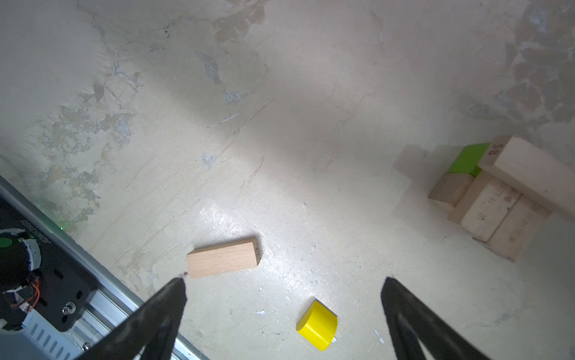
Operator: If one person said the lime-green brick near (x=464, y=165) is left of the yellow block near (x=316, y=326) and another said the yellow block near (x=316, y=326) is left of the lime-green brick near (x=464, y=165), which claim would be wrong, the first claim or the second claim?
Robot: The first claim
Operator: Passing an item from the spot of the yellow block near (x=316, y=326) to the spot of the lime-green brick near (x=464, y=165), which image direction does it move: left or right?
Robot: Right
